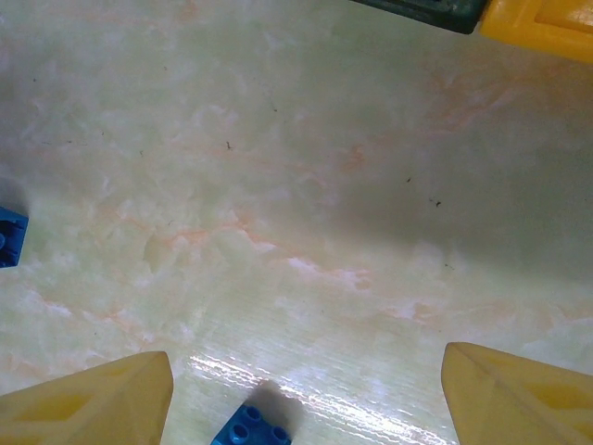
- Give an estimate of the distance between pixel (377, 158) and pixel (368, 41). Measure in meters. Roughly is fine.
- 0.06 metres
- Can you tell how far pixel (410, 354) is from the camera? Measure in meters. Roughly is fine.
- 0.17 metres
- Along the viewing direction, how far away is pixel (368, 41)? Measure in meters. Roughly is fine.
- 0.17 metres
